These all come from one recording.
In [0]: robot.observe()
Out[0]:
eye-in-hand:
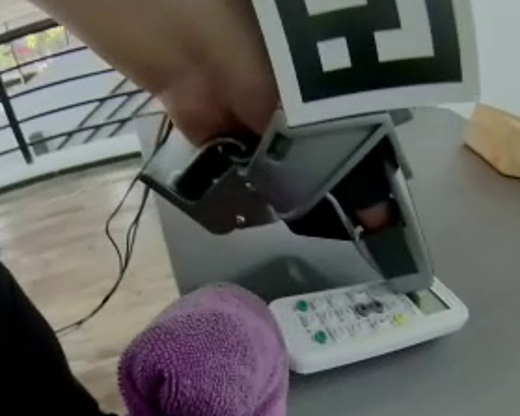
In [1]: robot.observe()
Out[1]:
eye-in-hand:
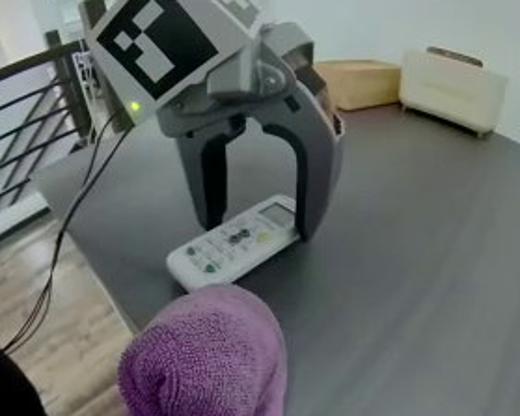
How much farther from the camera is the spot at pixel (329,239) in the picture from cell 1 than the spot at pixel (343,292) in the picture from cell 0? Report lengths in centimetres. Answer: 8 centimetres
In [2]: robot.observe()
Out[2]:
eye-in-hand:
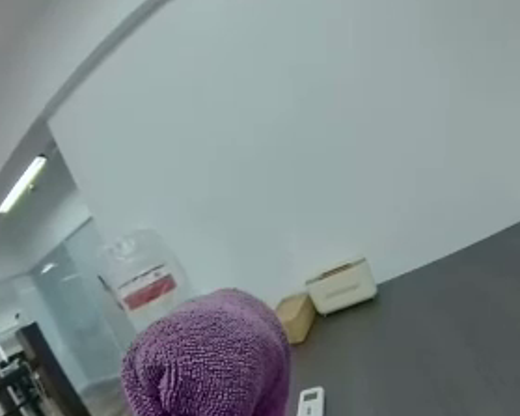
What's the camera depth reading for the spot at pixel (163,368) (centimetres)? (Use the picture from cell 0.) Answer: 7 centimetres
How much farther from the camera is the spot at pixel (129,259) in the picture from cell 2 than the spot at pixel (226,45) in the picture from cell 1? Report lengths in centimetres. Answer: 73 centimetres
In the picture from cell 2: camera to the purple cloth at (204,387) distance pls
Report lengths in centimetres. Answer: 7 centimetres
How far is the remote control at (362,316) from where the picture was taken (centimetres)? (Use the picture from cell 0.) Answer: 16 centimetres
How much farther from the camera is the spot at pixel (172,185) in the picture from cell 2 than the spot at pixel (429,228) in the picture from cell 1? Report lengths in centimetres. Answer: 82 centimetres
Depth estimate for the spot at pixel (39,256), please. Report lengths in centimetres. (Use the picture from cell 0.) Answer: 113 centimetres
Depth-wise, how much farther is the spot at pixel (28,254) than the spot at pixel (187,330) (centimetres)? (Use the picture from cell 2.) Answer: 333 centimetres
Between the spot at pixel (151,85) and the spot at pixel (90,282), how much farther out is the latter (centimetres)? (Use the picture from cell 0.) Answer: 92 centimetres
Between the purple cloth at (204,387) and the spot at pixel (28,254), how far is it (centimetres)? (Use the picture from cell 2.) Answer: 492 centimetres
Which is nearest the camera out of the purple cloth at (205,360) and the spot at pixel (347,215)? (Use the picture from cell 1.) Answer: the purple cloth at (205,360)
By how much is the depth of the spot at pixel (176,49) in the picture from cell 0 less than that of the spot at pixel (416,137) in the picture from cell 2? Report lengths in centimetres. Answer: 82 centimetres
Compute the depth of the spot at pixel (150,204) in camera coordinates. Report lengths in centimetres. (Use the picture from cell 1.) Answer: 31 centimetres
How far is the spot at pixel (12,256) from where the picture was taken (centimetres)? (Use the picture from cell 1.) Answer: 131 centimetres
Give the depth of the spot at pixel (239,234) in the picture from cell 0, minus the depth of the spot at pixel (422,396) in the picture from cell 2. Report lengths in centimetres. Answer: -15 centimetres
